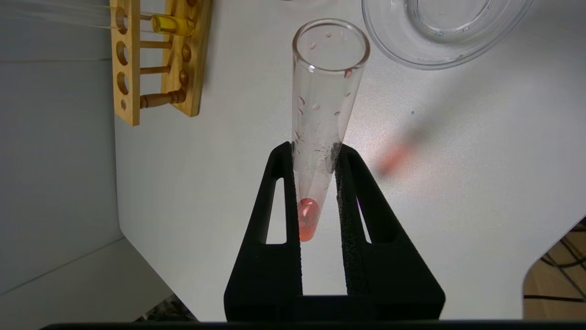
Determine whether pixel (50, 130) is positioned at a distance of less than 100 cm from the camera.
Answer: yes
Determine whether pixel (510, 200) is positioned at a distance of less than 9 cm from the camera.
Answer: no
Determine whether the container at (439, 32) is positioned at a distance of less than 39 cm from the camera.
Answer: yes
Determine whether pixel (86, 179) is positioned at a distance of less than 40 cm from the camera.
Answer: no
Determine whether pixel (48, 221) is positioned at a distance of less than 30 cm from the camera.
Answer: no
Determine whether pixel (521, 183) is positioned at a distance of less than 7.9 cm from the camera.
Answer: no
